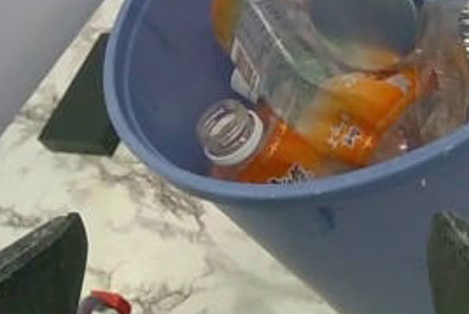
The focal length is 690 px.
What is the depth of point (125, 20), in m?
0.354
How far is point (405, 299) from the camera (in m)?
0.322
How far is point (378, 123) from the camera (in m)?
0.306
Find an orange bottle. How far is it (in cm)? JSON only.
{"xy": [249, 146], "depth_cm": 32.2}
